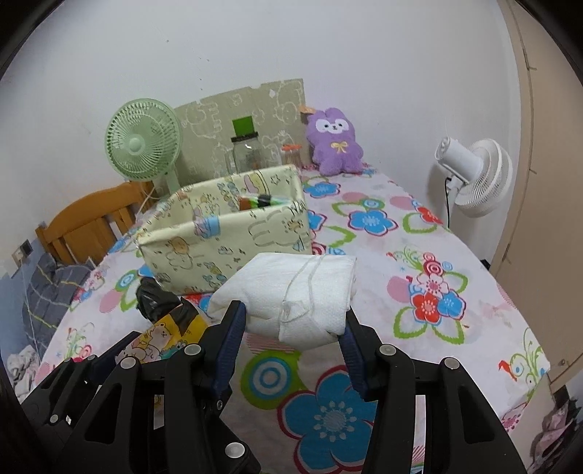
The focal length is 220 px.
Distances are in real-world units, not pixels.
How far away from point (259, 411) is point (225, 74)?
755 mm

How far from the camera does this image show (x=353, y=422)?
0.410 ft

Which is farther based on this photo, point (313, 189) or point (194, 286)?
point (313, 189)

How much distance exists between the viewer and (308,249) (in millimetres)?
230

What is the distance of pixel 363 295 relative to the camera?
0.226 metres

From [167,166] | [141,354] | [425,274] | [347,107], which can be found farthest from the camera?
[347,107]

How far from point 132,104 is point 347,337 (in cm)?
59.2

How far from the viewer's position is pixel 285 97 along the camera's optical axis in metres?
0.555

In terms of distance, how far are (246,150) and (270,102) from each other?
204 millimetres

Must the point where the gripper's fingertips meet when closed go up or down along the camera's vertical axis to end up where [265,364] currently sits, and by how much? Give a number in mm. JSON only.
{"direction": "down", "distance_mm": 65}

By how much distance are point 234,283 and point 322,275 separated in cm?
5.0

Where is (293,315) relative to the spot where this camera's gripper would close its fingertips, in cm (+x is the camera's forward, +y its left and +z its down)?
(-3.2, -0.1, -0.7)

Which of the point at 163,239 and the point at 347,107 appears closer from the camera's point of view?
the point at 163,239

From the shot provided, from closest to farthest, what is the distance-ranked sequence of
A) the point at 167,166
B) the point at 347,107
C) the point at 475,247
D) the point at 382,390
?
the point at 382,390, the point at 167,166, the point at 347,107, the point at 475,247

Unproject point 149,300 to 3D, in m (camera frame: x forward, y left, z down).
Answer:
(0.198, 0.147, 0.053)

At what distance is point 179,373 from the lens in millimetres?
61

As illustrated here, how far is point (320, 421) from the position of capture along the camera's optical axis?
0.430 ft

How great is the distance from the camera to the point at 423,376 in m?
0.062

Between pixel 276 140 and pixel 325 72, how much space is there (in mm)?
273

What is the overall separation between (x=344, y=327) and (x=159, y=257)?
0.705 ft

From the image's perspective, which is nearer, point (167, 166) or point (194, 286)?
point (194, 286)

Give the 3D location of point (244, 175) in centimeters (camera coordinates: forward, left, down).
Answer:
(32.7, 7.0, -11.3)

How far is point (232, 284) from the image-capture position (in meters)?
0.126

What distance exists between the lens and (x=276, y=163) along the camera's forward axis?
2.211 ft

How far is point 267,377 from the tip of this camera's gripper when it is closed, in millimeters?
86

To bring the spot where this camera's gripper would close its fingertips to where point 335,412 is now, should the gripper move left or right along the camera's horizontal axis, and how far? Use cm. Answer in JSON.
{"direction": "right", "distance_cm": 3.3}

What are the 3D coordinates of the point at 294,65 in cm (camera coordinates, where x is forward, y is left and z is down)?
(49.4, -1.5, -54.2)
